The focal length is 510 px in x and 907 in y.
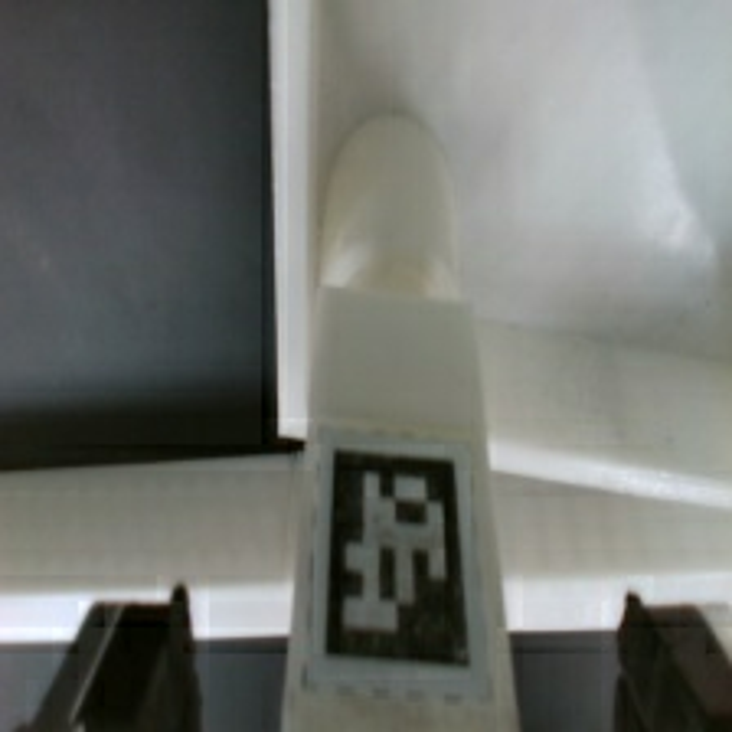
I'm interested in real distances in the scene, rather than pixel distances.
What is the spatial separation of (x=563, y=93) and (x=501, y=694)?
0.082m

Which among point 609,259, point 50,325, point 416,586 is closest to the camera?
point 416,586

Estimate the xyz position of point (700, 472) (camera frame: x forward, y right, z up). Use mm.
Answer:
(137, 87, -17)

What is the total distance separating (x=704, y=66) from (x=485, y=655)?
94mm

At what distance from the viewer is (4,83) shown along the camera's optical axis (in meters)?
0.127

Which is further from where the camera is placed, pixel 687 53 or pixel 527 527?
pixel 527 527

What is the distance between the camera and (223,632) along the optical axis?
178mm

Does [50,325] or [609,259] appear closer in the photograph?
[609,259]

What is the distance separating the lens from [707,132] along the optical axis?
12.2 cm

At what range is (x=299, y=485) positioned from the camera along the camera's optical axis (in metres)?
0.178

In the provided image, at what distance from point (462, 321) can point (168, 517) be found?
0.405 feet

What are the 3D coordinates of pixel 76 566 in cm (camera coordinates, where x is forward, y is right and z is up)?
(17.5, -9.9, -3.9)

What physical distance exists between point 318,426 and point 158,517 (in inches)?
4.55

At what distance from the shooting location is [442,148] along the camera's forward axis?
0.414 feet

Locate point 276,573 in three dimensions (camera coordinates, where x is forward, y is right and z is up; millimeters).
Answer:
(167, -31, -39)

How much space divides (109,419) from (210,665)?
107 millimetres

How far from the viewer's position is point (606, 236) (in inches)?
5.36

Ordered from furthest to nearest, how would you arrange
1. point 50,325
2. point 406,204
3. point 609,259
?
point 50,325, point 609,259, point 406,204

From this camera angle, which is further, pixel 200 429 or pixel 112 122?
pixel 200 429

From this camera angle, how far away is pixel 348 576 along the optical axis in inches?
2.95

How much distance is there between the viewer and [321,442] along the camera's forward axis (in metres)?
0.084

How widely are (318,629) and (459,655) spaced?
0.019 meters

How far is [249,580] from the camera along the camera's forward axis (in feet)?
0.549
